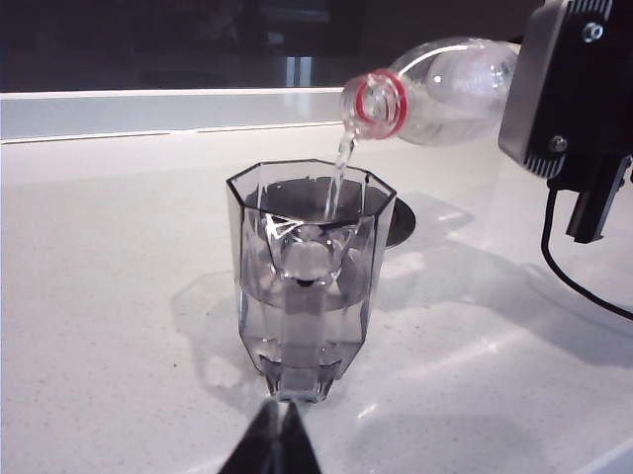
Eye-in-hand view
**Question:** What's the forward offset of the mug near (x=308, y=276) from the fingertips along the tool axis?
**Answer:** 9.0 centimeters.

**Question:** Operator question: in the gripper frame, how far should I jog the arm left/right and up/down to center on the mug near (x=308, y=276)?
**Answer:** Right 0.1 centimeters and down 2.5 centimeters.

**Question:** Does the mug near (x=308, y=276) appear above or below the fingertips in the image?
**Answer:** Above.

